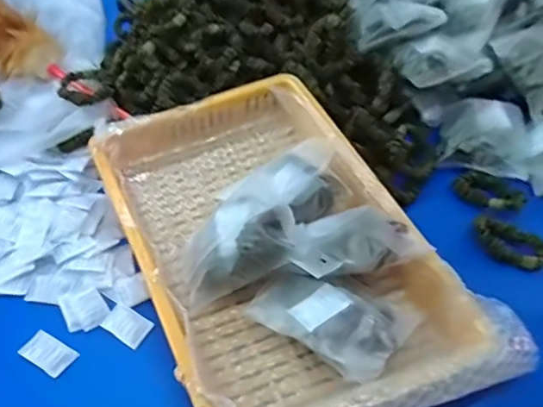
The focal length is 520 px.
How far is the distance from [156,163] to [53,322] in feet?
0.752

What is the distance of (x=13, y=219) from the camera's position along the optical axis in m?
0.561

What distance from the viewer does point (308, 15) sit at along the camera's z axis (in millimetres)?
740

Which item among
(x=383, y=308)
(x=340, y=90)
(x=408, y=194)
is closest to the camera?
(x=383, y=308)

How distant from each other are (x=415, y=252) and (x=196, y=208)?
235 mm

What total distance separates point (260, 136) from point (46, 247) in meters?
0.290

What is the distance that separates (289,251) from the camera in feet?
1.574

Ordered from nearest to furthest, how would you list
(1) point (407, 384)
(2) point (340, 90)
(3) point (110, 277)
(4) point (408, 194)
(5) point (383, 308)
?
1. (1) point (407, 384)
2. (5) point (383, 308)
3. (3) point (110, 277)
4. (4) point (408, 194)
5. (2) point (340, 90)

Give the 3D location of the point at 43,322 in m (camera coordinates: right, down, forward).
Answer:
(-0.228, 0.119, 0.477)

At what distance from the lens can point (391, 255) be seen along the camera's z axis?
481mm

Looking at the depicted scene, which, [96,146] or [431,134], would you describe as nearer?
[96,146]

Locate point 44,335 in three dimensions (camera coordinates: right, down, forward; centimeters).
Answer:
(-22.4, 13.0, 46.8)

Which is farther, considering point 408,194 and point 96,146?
point 408,194

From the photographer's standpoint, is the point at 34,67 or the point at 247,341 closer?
the point at 247,341

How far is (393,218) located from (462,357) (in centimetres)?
14.5

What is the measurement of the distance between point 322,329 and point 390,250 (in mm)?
94

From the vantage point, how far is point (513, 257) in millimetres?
583

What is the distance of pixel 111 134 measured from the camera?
588 mm

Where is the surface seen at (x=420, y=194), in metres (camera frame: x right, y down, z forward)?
(0.167, -0.006, 0.647)

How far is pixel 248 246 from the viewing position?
47.5 cm

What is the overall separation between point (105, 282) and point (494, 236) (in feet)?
1.334

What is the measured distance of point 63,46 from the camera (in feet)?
2.375

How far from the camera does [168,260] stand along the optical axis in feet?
1.771
